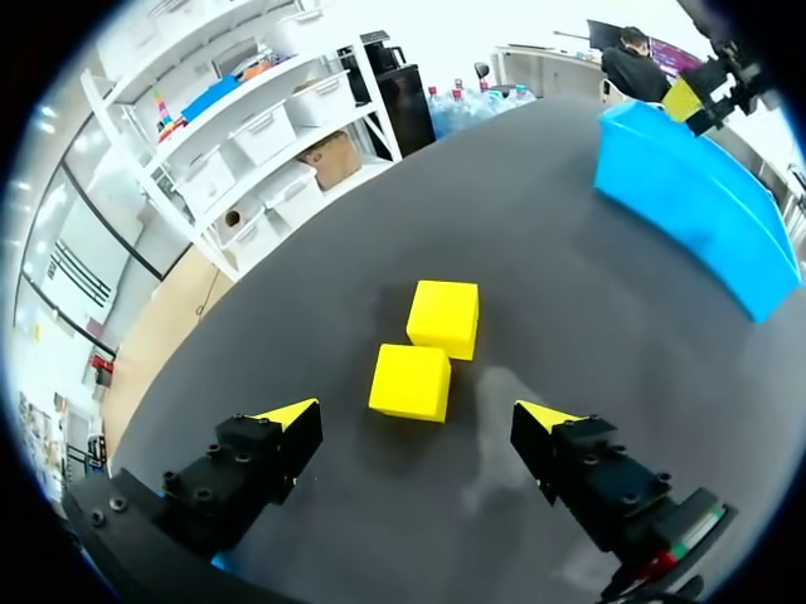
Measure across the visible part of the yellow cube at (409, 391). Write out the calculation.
Real size ≈ 3.1 cm
Endpoints: (406, 416), (415, 346)
Size in the image = √((415 − 406)² + (416 − 346)²) = 71 px
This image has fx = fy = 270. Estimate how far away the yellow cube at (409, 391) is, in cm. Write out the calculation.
Distance = focal length × real size ÷ size in the image = 270 × 3.1 ÷ 71 = 11.8 cm
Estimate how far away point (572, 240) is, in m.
0.163
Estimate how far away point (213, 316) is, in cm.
21.3
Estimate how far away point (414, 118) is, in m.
1.324
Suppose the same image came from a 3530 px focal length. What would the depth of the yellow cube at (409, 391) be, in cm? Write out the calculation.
Distance = focal length × real size ÷ size in the image = 3530 × 3.1 ÷ 71 = 154.1 cm
